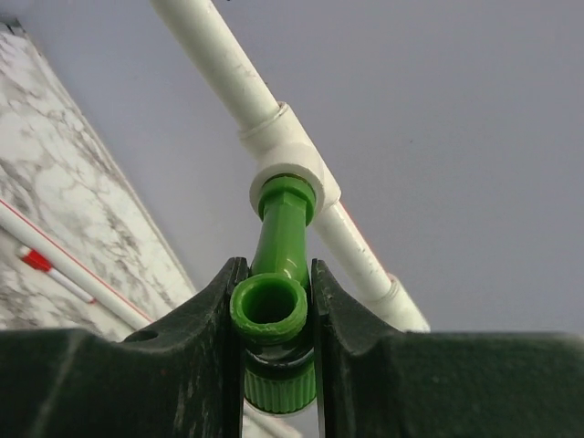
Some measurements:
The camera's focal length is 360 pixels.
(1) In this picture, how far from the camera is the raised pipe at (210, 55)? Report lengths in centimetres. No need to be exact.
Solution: 17
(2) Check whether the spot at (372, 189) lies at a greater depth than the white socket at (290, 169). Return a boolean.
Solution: true
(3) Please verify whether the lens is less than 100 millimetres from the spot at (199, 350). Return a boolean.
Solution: true
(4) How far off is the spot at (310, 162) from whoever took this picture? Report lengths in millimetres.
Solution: 180
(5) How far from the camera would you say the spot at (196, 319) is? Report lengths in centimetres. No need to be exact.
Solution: 8
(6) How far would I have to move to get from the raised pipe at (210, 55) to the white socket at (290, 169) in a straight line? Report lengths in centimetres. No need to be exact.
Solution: 7
